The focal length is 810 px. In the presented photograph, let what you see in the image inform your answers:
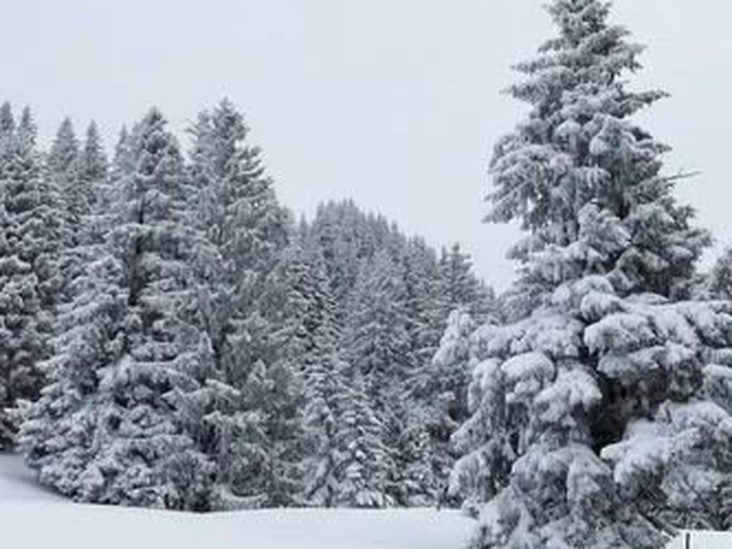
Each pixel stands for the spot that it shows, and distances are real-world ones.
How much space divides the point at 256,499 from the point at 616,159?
15146 millimetres

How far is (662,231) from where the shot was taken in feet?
56.1

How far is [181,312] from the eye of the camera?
86.3ft

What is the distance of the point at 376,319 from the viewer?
52690mm

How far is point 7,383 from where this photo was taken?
3219cm

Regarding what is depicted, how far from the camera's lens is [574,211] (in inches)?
694

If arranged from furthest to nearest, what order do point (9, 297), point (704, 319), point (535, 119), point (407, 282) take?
point (407, 282), point (9, 297), point (535, 119), point (704, 319)

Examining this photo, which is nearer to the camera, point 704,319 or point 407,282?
point 704,319

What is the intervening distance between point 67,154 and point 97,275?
42.4 metres

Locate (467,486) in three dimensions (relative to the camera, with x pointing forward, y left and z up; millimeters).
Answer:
(16887, -2127, -4463)

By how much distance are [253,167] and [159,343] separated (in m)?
7.08

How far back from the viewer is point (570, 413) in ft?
50.3

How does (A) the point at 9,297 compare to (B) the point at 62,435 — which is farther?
(A) the point at 9,297

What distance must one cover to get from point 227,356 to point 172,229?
490cm

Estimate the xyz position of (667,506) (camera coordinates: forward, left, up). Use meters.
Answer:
(16.48, -6.18, -4.76)

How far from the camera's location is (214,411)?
2512 cm

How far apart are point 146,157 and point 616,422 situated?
1892 centimetres

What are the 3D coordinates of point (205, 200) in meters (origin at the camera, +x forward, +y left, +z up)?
(27.92, 5.53, 2.53)

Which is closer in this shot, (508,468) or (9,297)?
(508,468)

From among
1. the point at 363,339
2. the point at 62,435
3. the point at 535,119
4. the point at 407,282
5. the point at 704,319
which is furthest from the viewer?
the point at 407,282

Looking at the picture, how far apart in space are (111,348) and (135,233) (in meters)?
3.92

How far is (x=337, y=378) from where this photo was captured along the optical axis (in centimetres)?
4062

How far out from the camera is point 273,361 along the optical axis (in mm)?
26864
